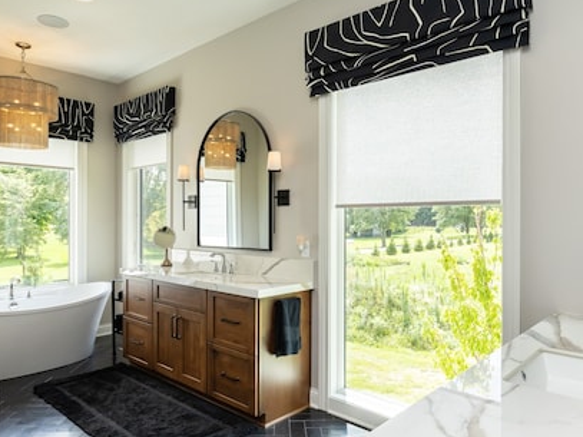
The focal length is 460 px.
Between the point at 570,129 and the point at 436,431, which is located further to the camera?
the point at 570,129

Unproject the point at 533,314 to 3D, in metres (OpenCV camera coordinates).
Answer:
(1.23, 0.49, 2.29)

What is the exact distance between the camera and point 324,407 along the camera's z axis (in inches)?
126

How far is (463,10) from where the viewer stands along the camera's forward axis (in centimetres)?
250

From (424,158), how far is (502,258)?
728 mm

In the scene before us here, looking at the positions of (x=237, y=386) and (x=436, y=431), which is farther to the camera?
(x=237, y=386)

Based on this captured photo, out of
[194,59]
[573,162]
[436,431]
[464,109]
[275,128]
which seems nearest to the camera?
[436,431]

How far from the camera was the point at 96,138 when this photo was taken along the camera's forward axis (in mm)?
5429

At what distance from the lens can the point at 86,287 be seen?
5087 mm

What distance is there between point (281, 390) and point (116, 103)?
4087 mm

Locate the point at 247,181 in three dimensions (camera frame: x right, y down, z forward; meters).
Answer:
(-0.36, -0.30, 3.79)

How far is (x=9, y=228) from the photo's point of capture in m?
4.86

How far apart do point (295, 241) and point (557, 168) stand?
180 centimetres

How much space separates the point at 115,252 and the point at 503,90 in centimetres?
465

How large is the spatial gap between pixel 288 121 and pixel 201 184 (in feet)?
3.97

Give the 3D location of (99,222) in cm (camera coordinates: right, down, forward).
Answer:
(-226, 6, 543)

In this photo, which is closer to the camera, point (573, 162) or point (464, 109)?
point (573, 162)

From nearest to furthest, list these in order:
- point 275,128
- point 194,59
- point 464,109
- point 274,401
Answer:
point 464,109 < point 274,401 < point 275,128 < point 194,59

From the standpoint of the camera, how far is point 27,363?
397 centimetres

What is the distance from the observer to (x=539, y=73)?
231 cm

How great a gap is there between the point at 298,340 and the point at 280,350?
6.4 inches

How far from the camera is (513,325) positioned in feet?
7.71

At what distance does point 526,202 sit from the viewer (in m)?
2.33
